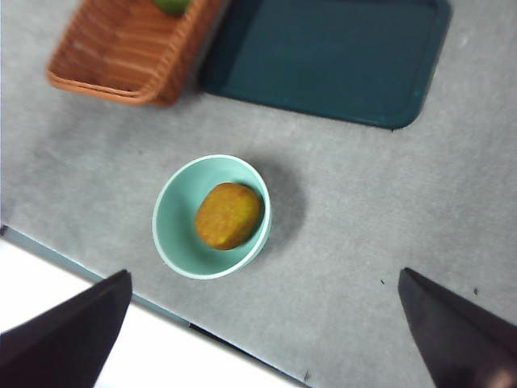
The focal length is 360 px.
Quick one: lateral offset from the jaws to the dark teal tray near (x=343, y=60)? Looks like 87 millimetres to the right.
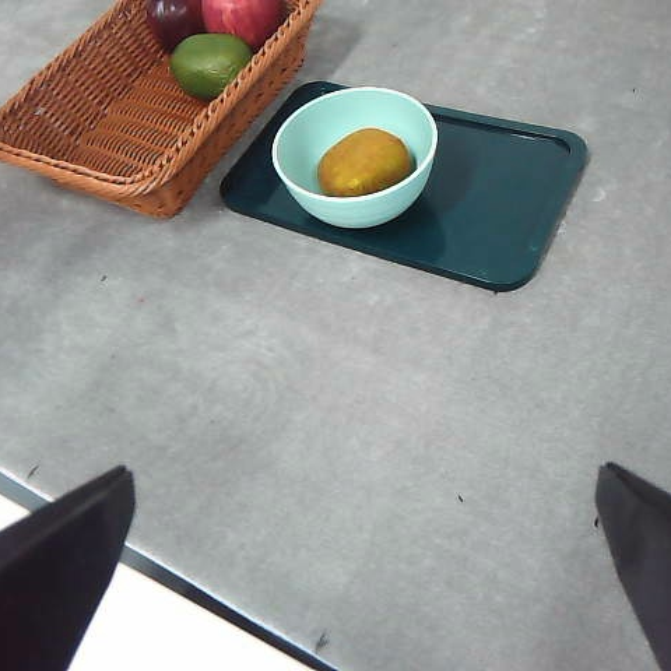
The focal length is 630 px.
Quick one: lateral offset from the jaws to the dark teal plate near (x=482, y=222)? Looks like 88 millimetres to the right.
